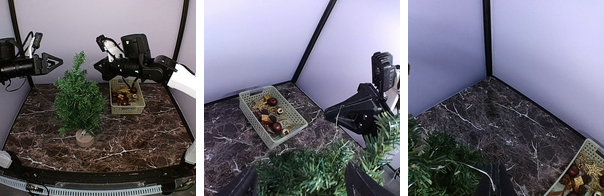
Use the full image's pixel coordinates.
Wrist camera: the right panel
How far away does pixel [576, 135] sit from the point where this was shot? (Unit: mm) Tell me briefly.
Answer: From where the picture was taken, pixel [576, 135] is about 569 millimeters away.
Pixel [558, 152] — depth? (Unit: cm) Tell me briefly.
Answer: In this image, the depth of pixel [558, 152] is roughly 50.9 centimeters.
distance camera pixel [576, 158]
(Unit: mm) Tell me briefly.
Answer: Seen from the camera, pixel [576, 158] lies at a depth of 475 millimeters.
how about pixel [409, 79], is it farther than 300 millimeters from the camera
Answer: Yes.
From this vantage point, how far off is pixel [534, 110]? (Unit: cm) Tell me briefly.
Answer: The depth of pixel [534, 110] is 67.2 centimeters.
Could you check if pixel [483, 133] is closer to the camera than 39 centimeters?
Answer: No.
